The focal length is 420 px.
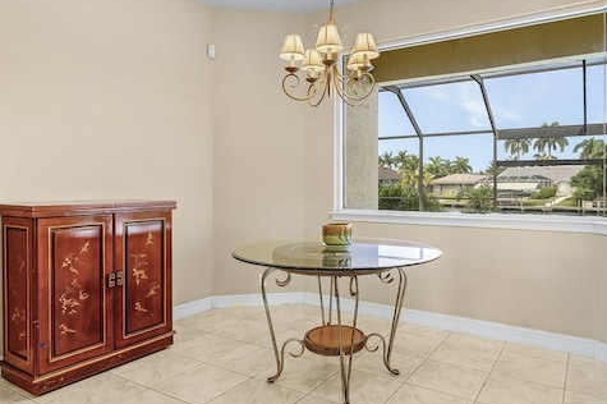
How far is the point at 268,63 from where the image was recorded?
4095 millimetres

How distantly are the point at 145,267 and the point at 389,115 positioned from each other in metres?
2.46

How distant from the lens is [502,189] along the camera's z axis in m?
3.26

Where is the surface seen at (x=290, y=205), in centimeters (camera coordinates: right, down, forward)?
(-12, 3, 417)

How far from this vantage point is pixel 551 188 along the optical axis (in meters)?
3.01

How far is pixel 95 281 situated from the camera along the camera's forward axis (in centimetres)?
273

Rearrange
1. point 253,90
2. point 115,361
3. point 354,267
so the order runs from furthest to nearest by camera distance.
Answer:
point 253,90 > point 115,361 > point 354,267

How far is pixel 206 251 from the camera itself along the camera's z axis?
4084 mm

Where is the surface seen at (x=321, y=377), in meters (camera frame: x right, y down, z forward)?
(0.12, 1.08, 2.62)

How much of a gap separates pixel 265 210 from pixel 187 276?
930 millimetres

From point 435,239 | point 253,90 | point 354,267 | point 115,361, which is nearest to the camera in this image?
point 354,267

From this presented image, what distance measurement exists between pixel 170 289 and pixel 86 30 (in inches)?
77.6

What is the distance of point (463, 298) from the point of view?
3303mm

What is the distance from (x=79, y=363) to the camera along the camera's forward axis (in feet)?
8.70

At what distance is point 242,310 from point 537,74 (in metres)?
3.24

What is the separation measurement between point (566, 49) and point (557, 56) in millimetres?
74

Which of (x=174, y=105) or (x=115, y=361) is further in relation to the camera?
(x=174, y=105)

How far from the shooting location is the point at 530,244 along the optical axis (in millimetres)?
2993

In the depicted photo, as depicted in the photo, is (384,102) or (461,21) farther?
(384,102)

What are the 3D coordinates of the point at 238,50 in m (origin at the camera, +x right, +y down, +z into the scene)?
(-0.62, -1.46, 4.08)

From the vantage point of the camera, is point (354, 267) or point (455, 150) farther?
point (455, 150)

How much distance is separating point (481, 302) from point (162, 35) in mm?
3420

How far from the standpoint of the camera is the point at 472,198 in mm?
3411
